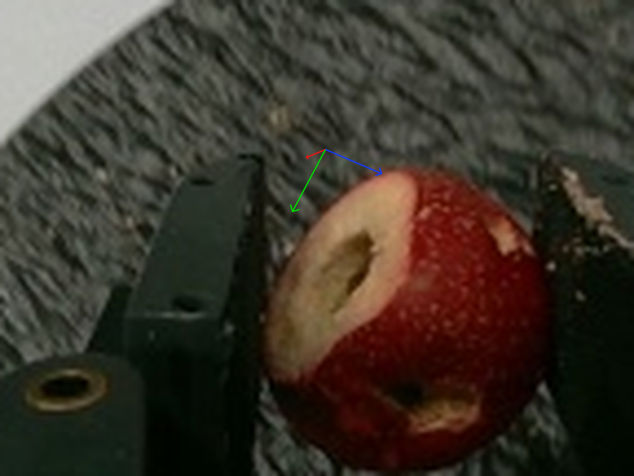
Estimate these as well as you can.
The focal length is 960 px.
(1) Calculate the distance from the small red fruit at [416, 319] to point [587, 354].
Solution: roughly 1.6 cm
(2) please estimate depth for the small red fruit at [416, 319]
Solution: roughly 8.8 cm
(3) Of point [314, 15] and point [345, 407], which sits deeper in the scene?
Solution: point [314, 15]
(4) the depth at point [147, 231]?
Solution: roughly 18.0 cm
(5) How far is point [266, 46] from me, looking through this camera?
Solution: roughly 18.4 cm
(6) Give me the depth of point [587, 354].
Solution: roughly 8.9 cm
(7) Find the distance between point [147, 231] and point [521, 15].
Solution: roughly 7.8 cm
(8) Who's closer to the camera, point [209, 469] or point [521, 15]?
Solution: point [209, 469]
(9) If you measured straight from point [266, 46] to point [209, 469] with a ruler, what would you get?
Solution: roughly 12.0 cm
